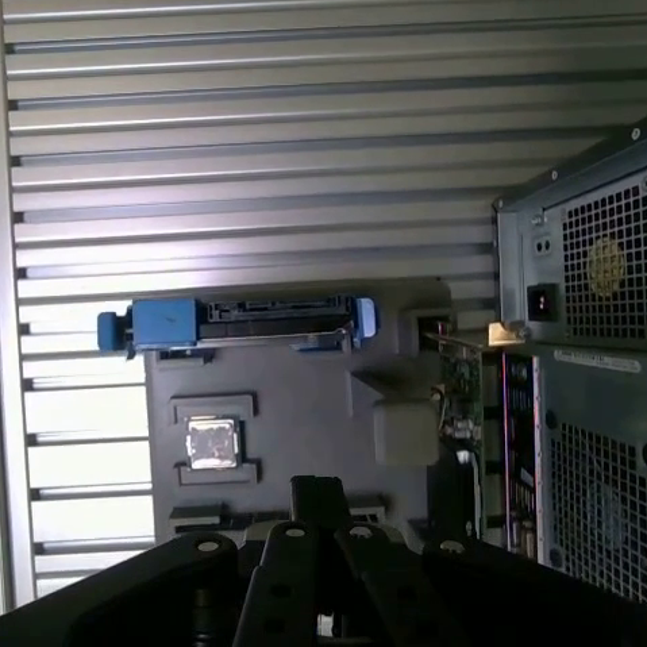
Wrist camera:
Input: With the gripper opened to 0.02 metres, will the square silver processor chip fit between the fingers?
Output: No.
